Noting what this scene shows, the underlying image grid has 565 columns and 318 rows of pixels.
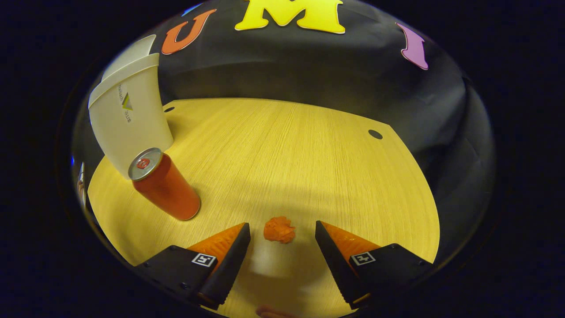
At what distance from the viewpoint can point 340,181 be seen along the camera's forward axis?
24.6 centimetres

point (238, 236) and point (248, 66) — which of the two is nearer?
point (238, 236)

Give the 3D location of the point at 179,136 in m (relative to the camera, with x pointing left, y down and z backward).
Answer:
(0.288, -0.084, -0.308)

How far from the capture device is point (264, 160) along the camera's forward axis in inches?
10.65

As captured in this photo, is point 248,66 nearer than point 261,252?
No

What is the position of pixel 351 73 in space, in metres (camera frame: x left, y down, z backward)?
(-0.233, -0.350, -0.348)

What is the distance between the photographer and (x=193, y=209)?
161mm

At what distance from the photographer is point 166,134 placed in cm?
24.8

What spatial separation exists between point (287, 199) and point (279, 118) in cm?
28.6

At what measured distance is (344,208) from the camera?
0.204 metres

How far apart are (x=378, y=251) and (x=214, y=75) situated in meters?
0.681

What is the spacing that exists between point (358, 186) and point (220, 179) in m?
0.253

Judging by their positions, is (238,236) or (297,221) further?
(297,221)

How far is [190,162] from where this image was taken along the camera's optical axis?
0.808 feet

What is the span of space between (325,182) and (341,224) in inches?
3.54

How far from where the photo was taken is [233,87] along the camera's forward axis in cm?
47.0

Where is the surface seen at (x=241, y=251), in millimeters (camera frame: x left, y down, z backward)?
(38, 92, -101)

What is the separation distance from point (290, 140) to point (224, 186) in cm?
18.7

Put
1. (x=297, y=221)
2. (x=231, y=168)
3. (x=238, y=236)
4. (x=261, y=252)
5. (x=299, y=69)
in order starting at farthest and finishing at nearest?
(x=299, y=69), (x=231, y=168), (x=297, y=221), (x=261, y=252), (x=238, y=236)

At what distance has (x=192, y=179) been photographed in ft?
0.718

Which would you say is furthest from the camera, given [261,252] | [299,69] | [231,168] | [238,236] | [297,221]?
[299,69]

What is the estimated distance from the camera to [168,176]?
0.366 feet

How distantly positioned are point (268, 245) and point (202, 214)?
11.0cm
